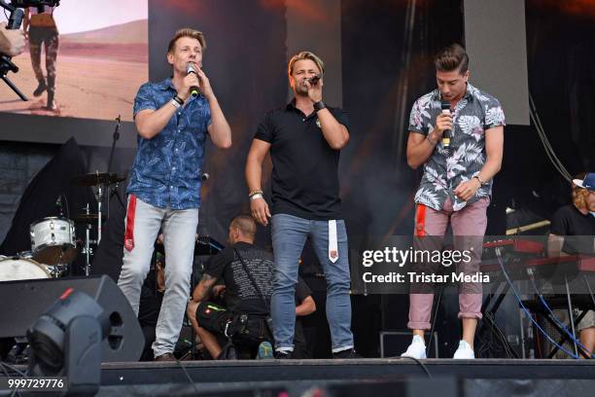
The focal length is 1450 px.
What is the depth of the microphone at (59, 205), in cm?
1211.4
